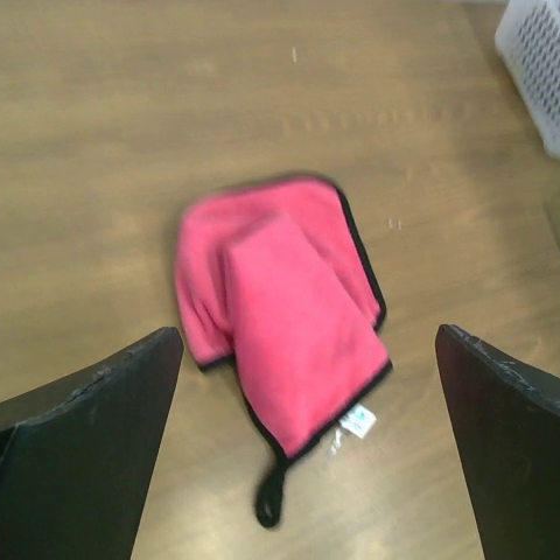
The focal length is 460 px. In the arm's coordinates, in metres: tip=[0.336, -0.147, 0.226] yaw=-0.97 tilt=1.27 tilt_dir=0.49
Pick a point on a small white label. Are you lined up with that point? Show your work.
Small white label: pixel (358, 420)
Spot straight below the gripper: (216, 399)
Error right in the picture ≈ 0.110 m
Error up in the picture ≈ -0.015 m
Picture right, in the arm's axes = (cos(yaw), sin(yaw)) = (cos(-0.97), sin(-0.97)) = (0.565, -0.825)
Picture up, in the arm's axes = (-sin(yaw), cos(yaw)) = (0.825, 0.565)
Move = error right * picture right + error up * picture up = 0.110 * (0.565, -0.825) + (-0.015) * (0.825, 0.565) = (0.050, -0.099) m
Goal = tip + move = (0.336, -0.147) + (0.050, -0.099) = (0.386, -0.246) m
Length of the move = sqrt(0.050^2 + (-0.099)^2) = 0.111 m
Lined up (within 0.02 m)? 0.111 >= 0.02, so no
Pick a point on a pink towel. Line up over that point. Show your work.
Pink towel: pixel (278, 291)
Spot straight below the gripper: (216, 399)
Error right in the picture ≈ 0.034 m
Error up in the picture ≈ 0.075 m
Picture right, in the arm's axes = (cos(yaw), sin(yaw)) = (cos(-0.97), sin(-0.97)) = (0.565, -0.825)
Picture up, in the arm's axes = (-sin(yaw), cos(yaw)) = (0.825, 0.565)
Move = error right * picture right + error up * picture up = 0.034 * (0.565, -0.825) + 0.075 * (0.825, 0.565) = (0.081, 0.014) m
Goal = tip + move = (0.336, -0.147) + (0.081, 0.014) = (0.417, -0.133) m
Length of the move = sqrt(0.081^2 + 0.014^2) = 0.082 m
Already lined up (within 0.02 m)? 0.082 >= 0.02, so no
